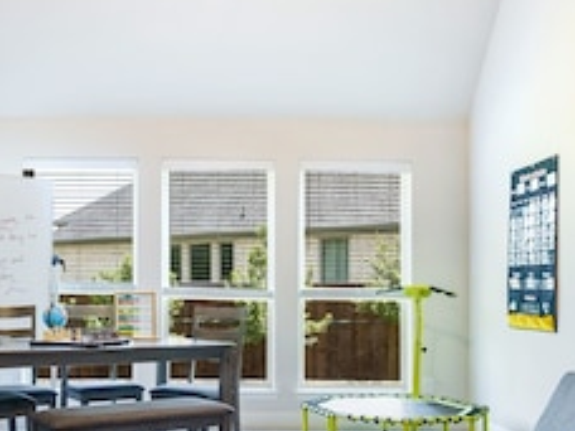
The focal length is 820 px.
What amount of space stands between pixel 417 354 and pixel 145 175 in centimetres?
242

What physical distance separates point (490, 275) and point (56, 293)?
309 centimetres

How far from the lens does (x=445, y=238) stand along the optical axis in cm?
630

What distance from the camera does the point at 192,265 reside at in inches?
249

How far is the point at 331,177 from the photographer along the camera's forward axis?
6.48 meters

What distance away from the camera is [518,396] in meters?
5.09

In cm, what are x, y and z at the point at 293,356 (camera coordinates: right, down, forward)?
(4, 109, 620)

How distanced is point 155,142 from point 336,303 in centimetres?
187

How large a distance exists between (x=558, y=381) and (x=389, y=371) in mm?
2045

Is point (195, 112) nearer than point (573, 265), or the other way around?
point (573, 265)

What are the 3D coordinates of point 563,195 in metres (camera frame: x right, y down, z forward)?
(1.49, -0.09, 4.57)

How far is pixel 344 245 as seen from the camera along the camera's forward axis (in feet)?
21.1

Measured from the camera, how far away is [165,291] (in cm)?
621

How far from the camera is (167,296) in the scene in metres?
6.22

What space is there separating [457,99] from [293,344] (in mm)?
2190

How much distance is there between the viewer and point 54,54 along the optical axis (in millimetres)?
5755

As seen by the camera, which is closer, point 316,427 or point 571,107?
point 571,107

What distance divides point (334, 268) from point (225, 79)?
5.43 ft

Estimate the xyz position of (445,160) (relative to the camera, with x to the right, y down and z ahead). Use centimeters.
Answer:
(119, -40, 639)

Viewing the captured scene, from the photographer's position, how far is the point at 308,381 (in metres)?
6.25

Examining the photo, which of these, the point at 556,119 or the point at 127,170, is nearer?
the point at 556,119
